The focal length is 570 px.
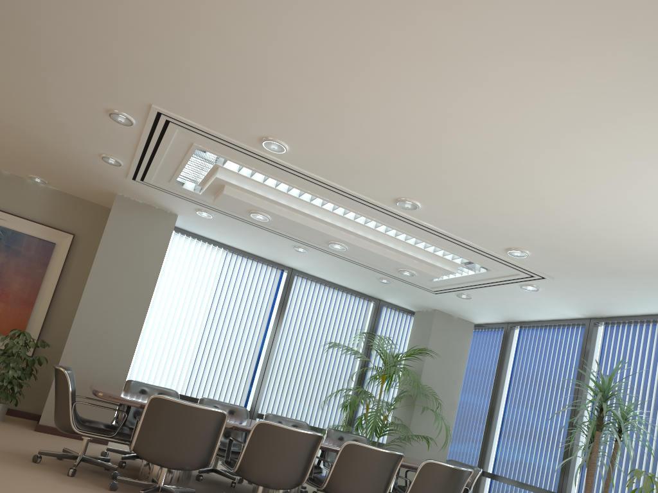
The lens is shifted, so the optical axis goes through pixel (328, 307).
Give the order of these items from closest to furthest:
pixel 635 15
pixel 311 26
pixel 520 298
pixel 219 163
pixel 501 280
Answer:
pixel 635 15 → pixel 311 26 → pixel 219 163 → pixel 501 280 → pixel 520 298

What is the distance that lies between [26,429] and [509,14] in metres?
6.52

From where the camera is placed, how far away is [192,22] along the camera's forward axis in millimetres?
3341

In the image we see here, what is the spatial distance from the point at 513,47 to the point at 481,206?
2.05 m

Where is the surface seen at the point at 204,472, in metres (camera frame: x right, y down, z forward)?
(-1.36, 1.82, 6.20)

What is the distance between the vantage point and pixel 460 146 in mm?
3962

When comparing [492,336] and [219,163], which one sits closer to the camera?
[219,163]

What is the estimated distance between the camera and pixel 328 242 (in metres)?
6.33

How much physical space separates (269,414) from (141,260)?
2.55m

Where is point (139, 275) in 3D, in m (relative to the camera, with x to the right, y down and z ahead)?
(-2.41, -0.39, 7.20)

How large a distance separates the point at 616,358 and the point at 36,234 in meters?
7.62

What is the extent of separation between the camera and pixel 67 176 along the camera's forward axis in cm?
699

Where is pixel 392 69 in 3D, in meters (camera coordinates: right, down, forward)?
(0.37, -1.38, 3.30)

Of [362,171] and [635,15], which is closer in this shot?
[635,15]

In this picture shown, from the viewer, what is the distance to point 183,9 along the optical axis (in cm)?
324

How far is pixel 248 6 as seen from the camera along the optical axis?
3073mm

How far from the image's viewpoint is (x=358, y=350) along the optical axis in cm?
930

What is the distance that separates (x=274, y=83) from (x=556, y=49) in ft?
5.83

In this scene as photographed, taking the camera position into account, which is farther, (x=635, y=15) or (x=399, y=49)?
(x=399, y=49)

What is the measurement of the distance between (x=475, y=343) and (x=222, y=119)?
6.41 meters

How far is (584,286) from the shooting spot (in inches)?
244

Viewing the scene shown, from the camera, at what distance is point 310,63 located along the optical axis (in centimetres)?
344

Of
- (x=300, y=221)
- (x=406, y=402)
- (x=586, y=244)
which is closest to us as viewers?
(x=586, y=244)
